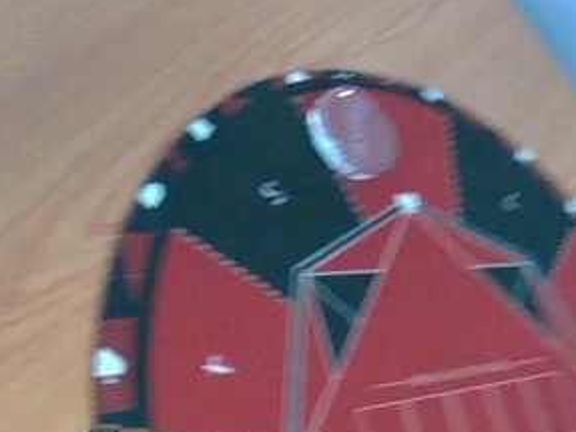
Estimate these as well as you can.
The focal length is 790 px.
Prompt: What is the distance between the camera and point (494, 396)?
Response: 491 millimeters.

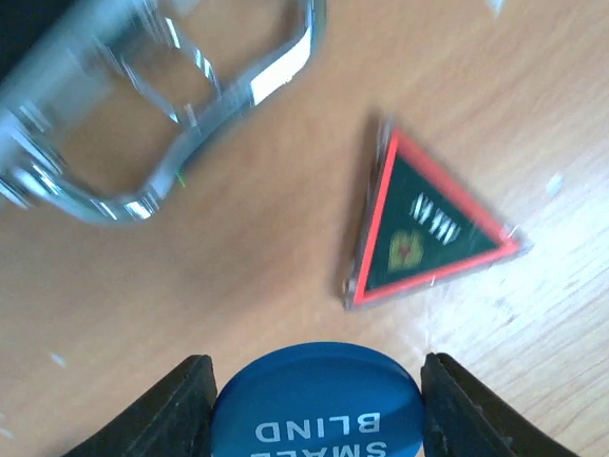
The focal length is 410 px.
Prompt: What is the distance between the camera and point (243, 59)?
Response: 137 millimeters.

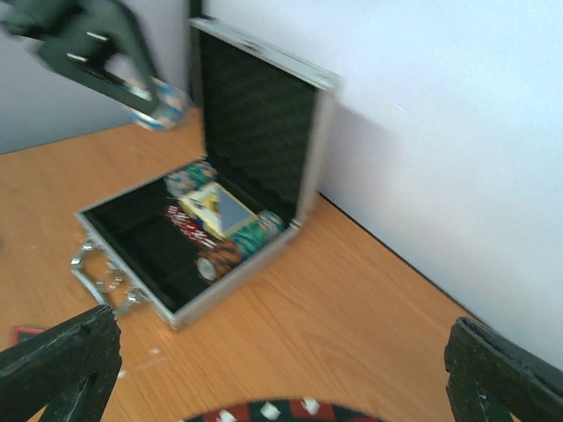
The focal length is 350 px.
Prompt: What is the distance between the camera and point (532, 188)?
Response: 362 millimeters.

